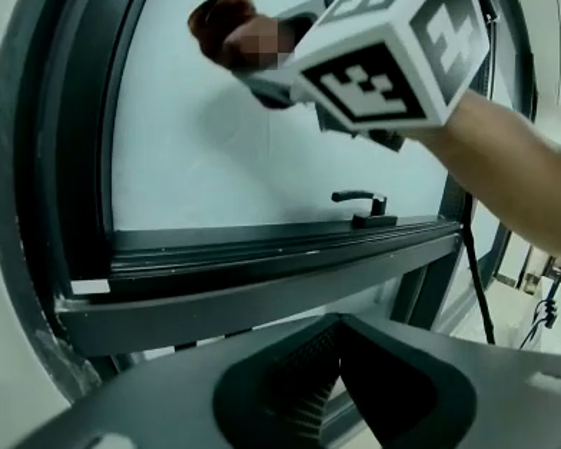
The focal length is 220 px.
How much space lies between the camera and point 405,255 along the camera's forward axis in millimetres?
414

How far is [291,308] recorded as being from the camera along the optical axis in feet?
0.992

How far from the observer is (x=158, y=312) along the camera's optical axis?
22.0 centimetres

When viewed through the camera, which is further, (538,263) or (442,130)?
(538,263)

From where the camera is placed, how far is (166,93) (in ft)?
0.724

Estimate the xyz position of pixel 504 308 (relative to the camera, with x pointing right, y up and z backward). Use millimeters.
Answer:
(2355, -998, -1475)

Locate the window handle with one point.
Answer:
(377,206)

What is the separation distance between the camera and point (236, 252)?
0.248 meters

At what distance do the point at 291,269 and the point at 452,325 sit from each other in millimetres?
1737

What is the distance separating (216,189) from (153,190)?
76 millimetres

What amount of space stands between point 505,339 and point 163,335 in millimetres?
2375

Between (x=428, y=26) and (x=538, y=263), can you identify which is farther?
(x=538, y=263)

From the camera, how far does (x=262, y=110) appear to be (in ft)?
0.892

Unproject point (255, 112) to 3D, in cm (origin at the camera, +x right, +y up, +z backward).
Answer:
(-3.8, 14.6, -26.9)

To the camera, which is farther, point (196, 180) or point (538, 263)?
point (538, 263)

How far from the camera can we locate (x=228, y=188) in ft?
0.946

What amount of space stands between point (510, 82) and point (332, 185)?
1656mm

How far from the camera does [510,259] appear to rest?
73.89 inches
